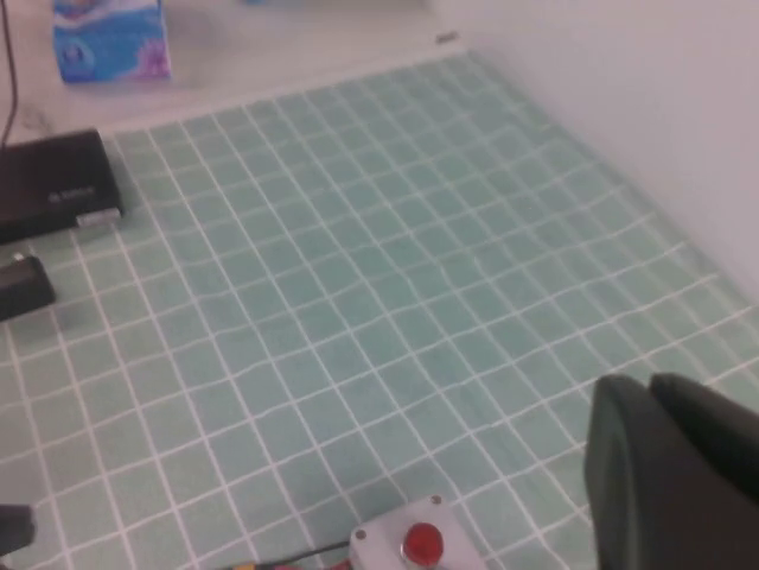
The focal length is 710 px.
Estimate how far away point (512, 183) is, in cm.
84.7
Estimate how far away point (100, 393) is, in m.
0.616
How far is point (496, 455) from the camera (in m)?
0.599
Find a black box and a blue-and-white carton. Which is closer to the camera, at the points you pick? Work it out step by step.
Black box: pixel (53, 185), depth ≈ 75.0 cm
Blue-and-white carton: pixel (110, 36), depth ≈ 92.3 cm
Comparison: 75.0 < 92.3
Closer to the camera: black box
